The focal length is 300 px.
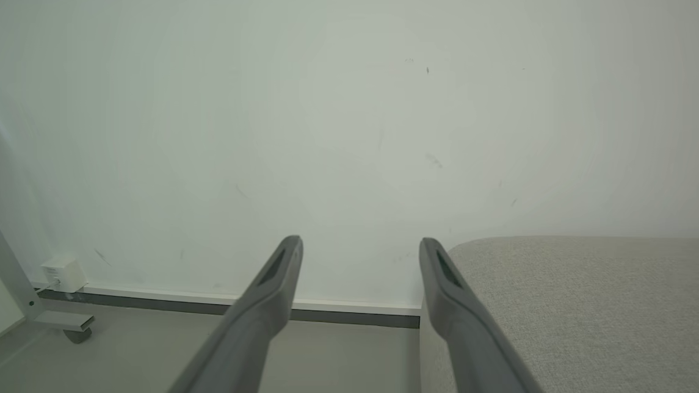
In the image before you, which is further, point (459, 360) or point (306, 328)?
point (306, 328)

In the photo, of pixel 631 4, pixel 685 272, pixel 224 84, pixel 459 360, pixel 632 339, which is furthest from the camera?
pixel 224 84

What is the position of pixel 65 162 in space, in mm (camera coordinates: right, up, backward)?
(-697, 83, -753)

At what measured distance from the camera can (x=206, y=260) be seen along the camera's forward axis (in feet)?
2.563

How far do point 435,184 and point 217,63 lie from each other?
483mm

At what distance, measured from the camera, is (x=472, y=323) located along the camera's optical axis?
7.3 centimetres

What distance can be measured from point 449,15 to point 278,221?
0.520 metres

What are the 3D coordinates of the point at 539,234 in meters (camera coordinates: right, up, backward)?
(0.395, -0.077, -0.596)

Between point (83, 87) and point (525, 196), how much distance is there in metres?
0.957

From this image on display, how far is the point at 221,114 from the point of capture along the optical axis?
0.638 m

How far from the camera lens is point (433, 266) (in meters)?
0.093

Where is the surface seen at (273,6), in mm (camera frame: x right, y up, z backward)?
(-132, 329, -555)

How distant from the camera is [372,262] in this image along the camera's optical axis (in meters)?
0.697

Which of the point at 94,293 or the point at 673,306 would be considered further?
the point at 94,293

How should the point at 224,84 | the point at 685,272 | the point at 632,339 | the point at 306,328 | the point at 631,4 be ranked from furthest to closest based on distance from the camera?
1. the point at 306,328
2. the point at 224,84
3. the point at 631,4
4. the point at 685,272
5. the point at 632,339

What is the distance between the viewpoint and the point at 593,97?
49.8 centimetres

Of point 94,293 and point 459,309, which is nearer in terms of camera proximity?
point 459,309

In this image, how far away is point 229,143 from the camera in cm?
65.7

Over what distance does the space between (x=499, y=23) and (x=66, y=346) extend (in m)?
1.229

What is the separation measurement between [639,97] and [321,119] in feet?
1.834

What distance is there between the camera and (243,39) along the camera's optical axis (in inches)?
22.95

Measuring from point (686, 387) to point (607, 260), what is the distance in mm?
188

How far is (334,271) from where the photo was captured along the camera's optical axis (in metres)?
0.725
